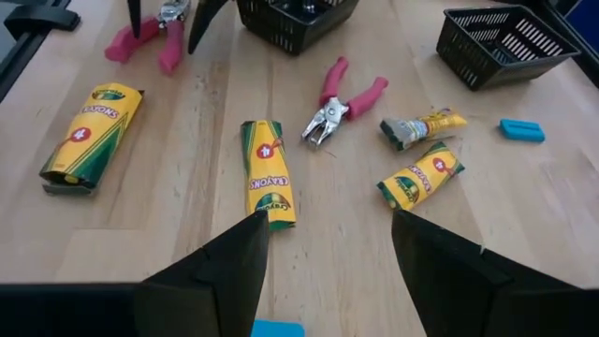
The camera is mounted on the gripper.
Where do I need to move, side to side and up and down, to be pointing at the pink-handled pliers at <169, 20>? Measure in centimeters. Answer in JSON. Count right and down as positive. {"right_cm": -16.0, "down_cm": -9.5}
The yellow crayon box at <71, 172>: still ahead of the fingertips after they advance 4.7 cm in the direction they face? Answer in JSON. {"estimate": true}
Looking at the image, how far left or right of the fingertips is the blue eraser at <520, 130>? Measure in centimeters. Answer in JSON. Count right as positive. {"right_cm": 24.3}
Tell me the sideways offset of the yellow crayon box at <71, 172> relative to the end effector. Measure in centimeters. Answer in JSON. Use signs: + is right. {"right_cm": -17.4}
